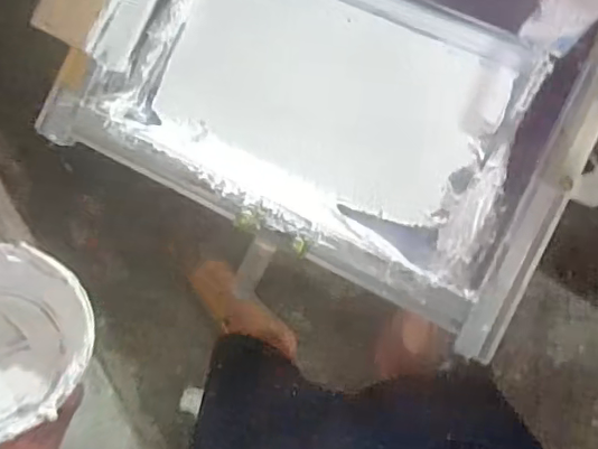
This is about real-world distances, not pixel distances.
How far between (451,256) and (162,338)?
0.86 m

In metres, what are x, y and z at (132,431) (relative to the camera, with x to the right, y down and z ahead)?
(-0.313, 0.387, 1.315)

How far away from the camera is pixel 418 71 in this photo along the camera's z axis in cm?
62.0

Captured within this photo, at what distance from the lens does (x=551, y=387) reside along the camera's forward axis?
4.084 feet

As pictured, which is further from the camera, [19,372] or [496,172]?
[496,172]

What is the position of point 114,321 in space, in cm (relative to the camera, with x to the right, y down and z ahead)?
(-36.2, 18.4, 133.0)

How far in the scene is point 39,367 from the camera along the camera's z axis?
45.8 centimetres

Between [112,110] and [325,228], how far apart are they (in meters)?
0.25

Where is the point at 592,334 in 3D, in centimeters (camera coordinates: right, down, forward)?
(57.8, 21.2, 122.3)

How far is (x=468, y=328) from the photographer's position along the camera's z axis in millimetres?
611

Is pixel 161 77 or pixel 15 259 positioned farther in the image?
pixel 161 77

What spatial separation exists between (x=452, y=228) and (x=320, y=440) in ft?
0.80

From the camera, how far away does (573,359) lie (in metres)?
1.23

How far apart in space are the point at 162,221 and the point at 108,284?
0.16m

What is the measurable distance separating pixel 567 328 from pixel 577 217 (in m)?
0.22

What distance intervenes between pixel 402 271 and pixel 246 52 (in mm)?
279

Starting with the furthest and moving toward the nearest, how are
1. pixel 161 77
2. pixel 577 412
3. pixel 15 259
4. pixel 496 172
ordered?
pixel 577 412
pixel 161 77
pixel 496 172
pixel 15 259

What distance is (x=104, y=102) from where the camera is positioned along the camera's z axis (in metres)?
0.66

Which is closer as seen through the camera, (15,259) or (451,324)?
(15,259)

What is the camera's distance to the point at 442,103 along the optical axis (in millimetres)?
617

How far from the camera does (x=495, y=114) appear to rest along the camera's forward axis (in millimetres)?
601

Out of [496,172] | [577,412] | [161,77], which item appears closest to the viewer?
[496,172]

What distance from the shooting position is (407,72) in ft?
2.04
